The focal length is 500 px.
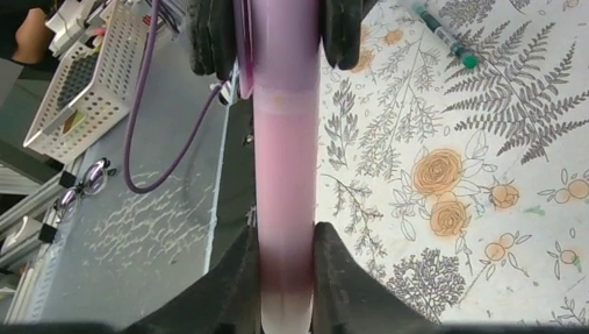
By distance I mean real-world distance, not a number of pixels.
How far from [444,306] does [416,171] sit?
11.0 cm

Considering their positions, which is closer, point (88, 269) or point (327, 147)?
point (327, 147)

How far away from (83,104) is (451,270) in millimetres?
689

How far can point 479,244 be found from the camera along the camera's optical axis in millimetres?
321

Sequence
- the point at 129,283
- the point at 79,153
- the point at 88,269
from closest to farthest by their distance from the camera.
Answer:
the point at 129,283, the point at 88,269, the point at 79,153

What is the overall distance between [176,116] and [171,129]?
0.024 m

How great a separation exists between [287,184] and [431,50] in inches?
14.39

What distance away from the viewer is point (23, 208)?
0.901 metres

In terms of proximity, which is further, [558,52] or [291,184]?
[558,52]

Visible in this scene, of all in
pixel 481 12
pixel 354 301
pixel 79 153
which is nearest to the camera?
pixel 354 301

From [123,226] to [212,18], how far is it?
0.601 meters

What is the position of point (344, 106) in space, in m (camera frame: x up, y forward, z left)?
(0.058, 0.484, -0.048)

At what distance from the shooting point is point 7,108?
2.362m

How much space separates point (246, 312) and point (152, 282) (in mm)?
481

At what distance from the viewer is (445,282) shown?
0.323m

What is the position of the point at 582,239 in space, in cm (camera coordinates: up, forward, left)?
(-4.1, 28.3, -16.2)

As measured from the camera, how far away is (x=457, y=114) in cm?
38.7

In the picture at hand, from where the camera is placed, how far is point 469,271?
0.316 m

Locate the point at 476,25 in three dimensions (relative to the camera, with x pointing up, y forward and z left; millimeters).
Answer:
(119, 424, -153)

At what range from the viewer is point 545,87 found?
13.72 inches

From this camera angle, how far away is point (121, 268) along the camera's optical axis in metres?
0.597

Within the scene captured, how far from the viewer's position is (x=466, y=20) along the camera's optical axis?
0.435 m

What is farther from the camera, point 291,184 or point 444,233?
point 444,233
